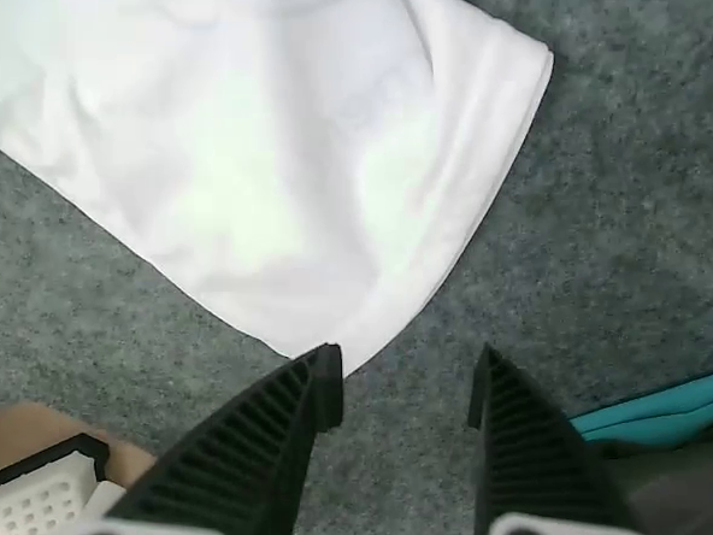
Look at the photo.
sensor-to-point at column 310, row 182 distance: 21.3 cm
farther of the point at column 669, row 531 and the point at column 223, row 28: the point at column 669, row 531
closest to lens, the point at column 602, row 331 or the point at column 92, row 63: the point at column 92, row 63
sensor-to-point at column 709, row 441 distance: 21.7 cm
